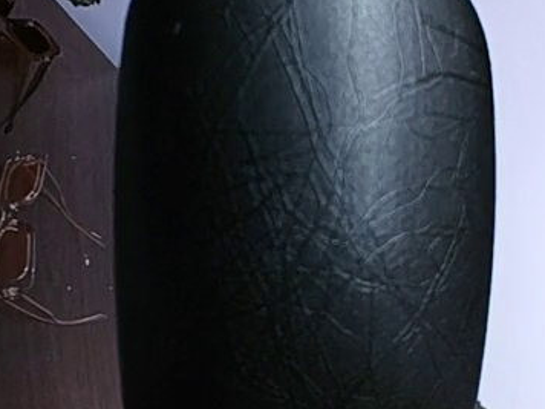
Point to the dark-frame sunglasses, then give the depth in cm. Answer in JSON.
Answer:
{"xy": [34, 35], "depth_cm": 50.4}

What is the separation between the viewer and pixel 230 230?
0.066 m

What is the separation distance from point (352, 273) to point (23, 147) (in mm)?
500

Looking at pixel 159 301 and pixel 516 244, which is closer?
pixel 159 301

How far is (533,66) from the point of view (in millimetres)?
714

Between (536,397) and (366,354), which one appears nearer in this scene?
(366,354)

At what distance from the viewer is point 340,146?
65 mm

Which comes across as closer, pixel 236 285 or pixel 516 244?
pixel 236 285

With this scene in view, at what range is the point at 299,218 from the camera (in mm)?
65

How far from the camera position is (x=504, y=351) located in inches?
23.61

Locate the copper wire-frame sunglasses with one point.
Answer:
(16, 256)

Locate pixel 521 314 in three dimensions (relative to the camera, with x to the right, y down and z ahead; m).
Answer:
(0.318, 0.147, 0.609)

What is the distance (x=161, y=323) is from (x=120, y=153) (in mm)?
25

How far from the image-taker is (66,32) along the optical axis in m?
0.647

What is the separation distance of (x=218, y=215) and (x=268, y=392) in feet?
0.081

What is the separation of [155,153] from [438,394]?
53mm

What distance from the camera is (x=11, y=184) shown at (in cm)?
43.1

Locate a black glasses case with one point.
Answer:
(299, 179)

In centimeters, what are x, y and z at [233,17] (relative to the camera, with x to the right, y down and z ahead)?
(-0.5, -2.4, 6.5)

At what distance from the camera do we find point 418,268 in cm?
6.9
